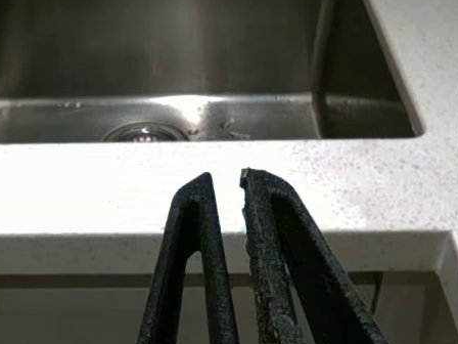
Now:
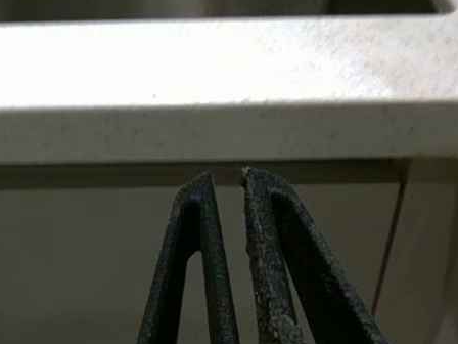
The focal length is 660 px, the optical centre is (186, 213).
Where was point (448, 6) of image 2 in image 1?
[419, 126]
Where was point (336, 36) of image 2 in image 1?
[321, 161]
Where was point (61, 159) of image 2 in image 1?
[86, 271]
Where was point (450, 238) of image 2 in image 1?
[419, 326]
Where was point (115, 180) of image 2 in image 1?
[130, 283]
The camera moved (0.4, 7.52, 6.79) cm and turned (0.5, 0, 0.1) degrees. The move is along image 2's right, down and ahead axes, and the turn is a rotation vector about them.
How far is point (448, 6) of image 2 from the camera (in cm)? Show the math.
Same point in image 1: (419, 126)
Lens distortion: small
Without the rotation = (419, 126) rotated by (-0.5, 0, -0.1) degrees = (419, 131)
Parallax in y = 131 − 6 = 125 px
Pixels from centre = 131 − 213 = -82 px
Depth = (focal length × move down − pixels from centre × move ahead) ÷ parallax = (660 × 7.52 − (-82) × 6.79) ÷ 125 = (4963.2 − (-556.78)) ÷ 125 = 5519.98 ÷ 125 = 44.2 cm
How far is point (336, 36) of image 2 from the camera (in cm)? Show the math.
Same point in image 1: (321, 161)
Lens distortion: small
Without the rotation = (321, 161) rotated by (-0.5, 0, -0.1) degrees = (321, 167)
Parallax in y = 167 − 36 = 131 px
Pixels from centre = 167 − 213 = -46 px
Depth = (focal length × move down − pixels from centre × move ahead) ÷ parallax = (660 × 7.52 − (-46) × 6.79) ÷ 131 = (4963.2 − (-312.34)) ÷ 131 = 5275.54 ÷ 131 = 40.3 cm
